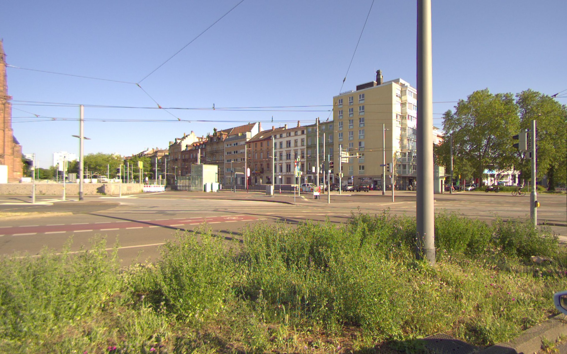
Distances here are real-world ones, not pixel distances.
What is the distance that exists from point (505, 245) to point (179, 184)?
6521 cm

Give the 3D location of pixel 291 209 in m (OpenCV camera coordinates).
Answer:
(0.34, 1.57, 16.00)

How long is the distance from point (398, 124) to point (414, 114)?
66.5m

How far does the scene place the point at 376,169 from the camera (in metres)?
65.5

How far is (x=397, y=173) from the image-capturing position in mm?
65714

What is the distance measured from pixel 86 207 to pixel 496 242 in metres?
19.2

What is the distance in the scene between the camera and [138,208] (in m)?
15.7

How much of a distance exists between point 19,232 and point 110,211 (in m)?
5.98

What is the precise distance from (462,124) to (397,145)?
13.1m

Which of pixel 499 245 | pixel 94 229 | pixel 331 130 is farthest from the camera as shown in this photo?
pixel 331 130

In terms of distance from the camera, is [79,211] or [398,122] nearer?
[79,211]

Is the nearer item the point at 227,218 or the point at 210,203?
the point at 227,218

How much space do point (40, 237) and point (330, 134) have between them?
2773 inches

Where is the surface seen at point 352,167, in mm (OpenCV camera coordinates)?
(15982, -2727, 69970)

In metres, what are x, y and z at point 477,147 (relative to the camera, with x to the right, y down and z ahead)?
(36.90, -5.86, 56.02)

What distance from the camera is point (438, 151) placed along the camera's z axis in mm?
62377

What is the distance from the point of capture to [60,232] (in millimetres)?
8429

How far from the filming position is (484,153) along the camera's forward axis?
68.1m

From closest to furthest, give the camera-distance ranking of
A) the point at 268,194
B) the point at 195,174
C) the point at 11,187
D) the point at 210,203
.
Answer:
1. the point at 210,203
2. the point at 268,194
3. the point at 11,187
4. the point at 195,174

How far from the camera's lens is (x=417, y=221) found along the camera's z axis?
5002 mm

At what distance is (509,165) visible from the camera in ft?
191

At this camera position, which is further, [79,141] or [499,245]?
[79,141]

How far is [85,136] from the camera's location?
2317cm
